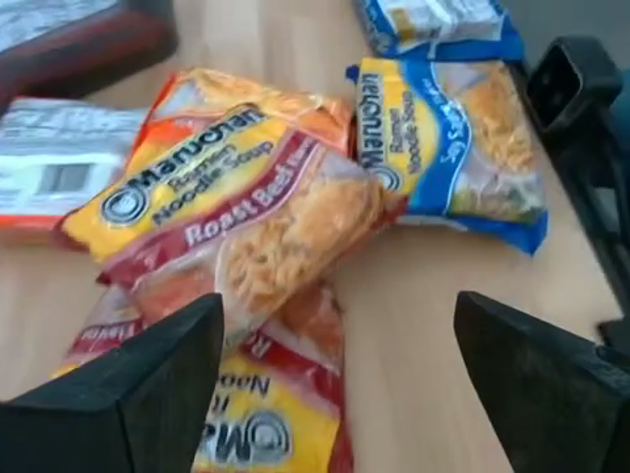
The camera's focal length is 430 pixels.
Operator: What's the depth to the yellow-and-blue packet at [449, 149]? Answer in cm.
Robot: approximately 24.6 cm
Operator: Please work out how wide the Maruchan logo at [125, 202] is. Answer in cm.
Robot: approximately 2.2 cm
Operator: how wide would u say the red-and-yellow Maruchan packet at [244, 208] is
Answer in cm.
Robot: approximately 11.2 cm
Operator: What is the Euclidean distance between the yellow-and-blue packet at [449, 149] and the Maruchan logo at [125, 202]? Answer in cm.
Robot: approximately 17.8 cm
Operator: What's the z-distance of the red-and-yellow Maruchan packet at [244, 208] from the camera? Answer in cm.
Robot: approximately 18.5 cm
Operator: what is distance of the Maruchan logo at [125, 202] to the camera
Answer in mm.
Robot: approximately 192 mm
